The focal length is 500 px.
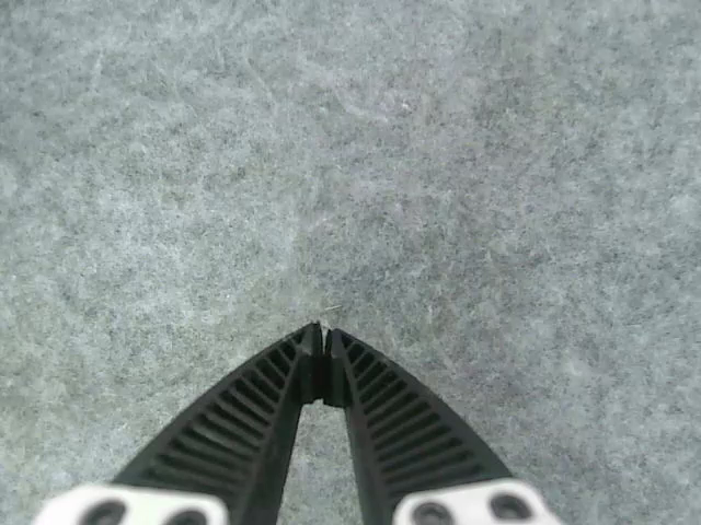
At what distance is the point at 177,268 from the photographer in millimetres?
170

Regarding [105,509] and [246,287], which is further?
[246,287]

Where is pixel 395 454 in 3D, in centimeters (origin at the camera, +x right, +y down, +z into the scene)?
(0.9, 3.4, 8.6)

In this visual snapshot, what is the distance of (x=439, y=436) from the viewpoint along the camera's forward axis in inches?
3.52

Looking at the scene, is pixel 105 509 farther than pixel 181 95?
No

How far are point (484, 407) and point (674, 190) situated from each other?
0.314 feet

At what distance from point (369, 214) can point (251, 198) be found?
0.041 metres

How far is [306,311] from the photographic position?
164mm

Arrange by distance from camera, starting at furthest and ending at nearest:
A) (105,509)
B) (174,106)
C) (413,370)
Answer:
(174,106) → (413,370) → (105,509)

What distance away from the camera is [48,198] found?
17.5cm

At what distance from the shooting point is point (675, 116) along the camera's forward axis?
0.170m

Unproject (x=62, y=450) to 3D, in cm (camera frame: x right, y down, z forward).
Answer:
(-9.0, 6.2, 15.9)

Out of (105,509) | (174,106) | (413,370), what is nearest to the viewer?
(105,509)

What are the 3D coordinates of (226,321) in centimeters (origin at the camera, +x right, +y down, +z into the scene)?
(-4.0, 2.1, 16.5)

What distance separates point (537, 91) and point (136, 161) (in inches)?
5.60

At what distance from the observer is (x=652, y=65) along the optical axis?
0.569 ft

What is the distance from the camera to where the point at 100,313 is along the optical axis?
168 millimetres

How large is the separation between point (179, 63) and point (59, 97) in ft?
0.146

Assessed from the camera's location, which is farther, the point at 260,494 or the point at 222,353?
the point at 222,353

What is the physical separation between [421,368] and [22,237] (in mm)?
143

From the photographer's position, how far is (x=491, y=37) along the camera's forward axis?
0.178 m

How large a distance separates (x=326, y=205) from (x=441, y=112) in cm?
5.2

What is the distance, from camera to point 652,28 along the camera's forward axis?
0.175 meters
